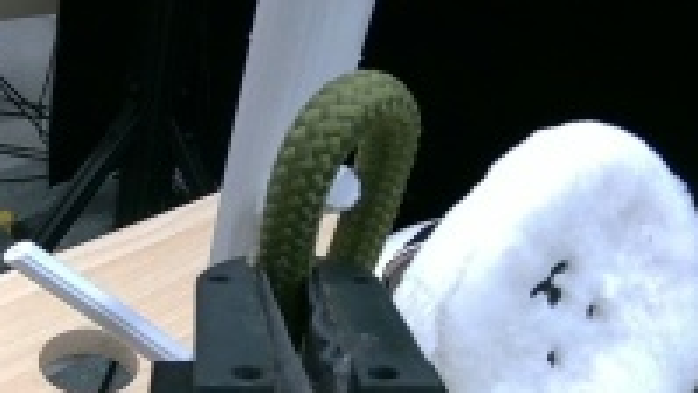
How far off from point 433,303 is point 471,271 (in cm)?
1.6

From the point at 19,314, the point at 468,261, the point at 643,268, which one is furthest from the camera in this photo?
the point at 19,314

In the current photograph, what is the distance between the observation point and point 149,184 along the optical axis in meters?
1.47

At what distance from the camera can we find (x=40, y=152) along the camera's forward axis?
1.79 m

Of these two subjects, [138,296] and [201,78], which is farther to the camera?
[201,78]

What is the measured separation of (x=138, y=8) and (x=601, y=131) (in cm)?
116.7

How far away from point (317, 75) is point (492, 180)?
16.0 centimetres

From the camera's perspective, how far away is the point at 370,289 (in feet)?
0.36

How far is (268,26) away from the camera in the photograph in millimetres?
134

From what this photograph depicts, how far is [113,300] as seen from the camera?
0.17m

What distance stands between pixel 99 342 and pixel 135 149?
1.12 metres

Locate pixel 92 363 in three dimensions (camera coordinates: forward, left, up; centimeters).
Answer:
(35.7, 12.6, -8.2)

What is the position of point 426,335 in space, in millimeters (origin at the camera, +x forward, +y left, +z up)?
(253, -24, -45)

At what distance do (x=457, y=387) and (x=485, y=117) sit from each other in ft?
2.96

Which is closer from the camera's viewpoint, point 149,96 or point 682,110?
point 682,110

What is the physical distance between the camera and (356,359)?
0.278 ft

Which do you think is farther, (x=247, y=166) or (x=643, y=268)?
(x=643, y=268)

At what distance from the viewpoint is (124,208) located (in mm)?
1510

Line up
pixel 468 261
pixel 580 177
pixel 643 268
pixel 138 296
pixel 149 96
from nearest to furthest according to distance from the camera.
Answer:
pixel 468 261 → pixel 580 177 → pixel 643 268 → pixel 138 296 → pixel 149 96

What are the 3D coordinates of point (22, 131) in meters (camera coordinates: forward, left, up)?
(1.859, 0.829, 0.170)

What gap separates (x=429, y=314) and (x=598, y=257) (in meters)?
0.08

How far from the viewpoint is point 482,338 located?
26.0cm

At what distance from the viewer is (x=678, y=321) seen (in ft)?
1.03
